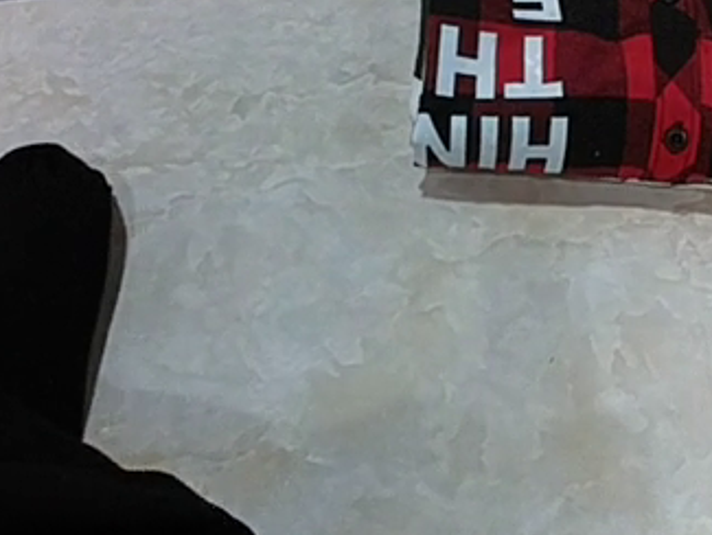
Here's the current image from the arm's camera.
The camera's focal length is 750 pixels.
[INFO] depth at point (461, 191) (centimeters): 39
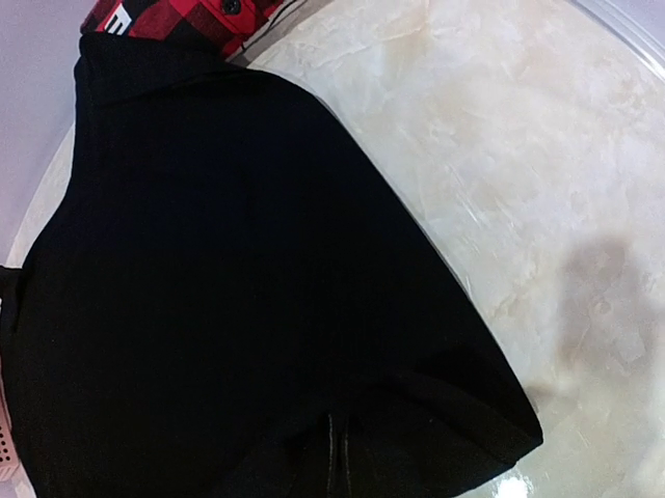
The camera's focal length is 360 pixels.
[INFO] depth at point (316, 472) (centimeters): 6
